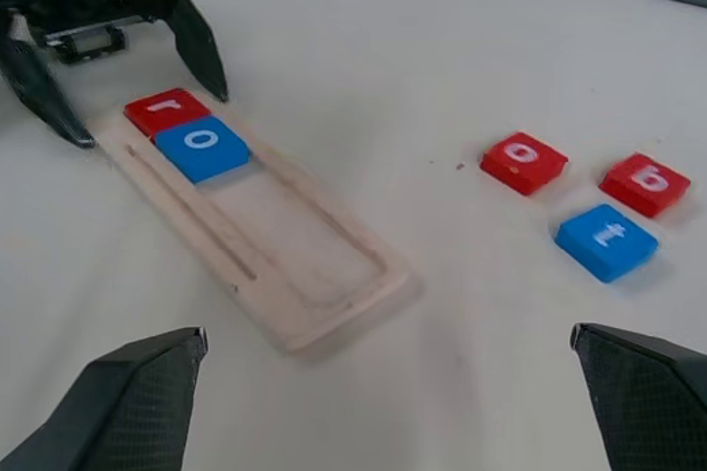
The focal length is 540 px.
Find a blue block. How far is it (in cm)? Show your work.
Pixel: (601, 238)
Opposite edges: (577, 217), (635, 266)
Size in pixels = √((635 - 577)² + (266 - 217)²) = 76 px
True size ≈ 3.3 cm
Distance = focal length × true size / size in pixels = 540 × 3.3 / 76 = 23.4 cm
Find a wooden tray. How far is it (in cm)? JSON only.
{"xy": [305, 267], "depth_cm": 22.2}
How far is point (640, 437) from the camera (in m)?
0.080
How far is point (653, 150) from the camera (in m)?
0.291
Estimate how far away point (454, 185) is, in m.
0.268
